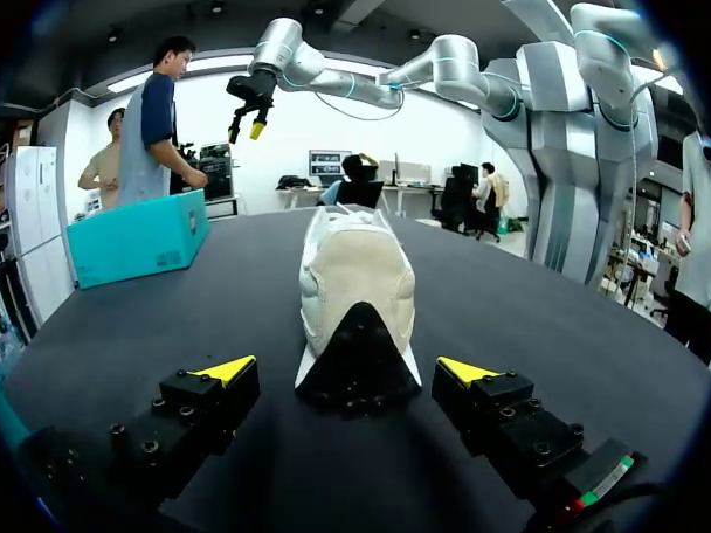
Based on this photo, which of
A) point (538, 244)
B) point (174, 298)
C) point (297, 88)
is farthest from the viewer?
point (538, 244)

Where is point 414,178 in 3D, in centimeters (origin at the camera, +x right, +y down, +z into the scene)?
(95.4, -141.5, 372.0)

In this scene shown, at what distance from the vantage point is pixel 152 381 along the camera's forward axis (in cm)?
14.4

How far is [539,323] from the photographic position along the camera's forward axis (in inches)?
9.33

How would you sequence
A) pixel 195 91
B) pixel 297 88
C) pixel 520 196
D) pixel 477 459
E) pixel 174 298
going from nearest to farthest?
pixel 477 459, pixel 174 298, pixel 297 88, pixel 195 91, pixel 520 196

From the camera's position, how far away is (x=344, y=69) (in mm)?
2535

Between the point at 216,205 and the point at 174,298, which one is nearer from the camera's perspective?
the point at 174,298

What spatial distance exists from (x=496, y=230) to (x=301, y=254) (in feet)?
13.389

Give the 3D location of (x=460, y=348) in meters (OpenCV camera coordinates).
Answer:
(0.100, 0.078, 0.211)

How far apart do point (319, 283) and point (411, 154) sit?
402.8 cm

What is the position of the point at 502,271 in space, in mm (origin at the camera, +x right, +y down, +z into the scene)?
(265, 9, 390)

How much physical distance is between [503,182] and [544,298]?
3814 mm

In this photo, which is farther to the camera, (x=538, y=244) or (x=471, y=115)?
(x=471, y=115)

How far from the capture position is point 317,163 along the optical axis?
3.034 meters

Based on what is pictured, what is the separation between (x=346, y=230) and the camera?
129 millimetres

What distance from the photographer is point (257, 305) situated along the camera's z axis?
11.10 inches

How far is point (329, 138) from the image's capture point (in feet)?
9.880

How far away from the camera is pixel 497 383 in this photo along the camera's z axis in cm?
7.1

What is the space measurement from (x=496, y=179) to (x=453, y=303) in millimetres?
3835

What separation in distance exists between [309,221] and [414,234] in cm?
34.3

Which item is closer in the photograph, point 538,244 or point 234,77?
point 234,77

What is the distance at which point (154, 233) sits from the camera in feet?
1.115

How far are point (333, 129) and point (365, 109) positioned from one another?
61.8 cm
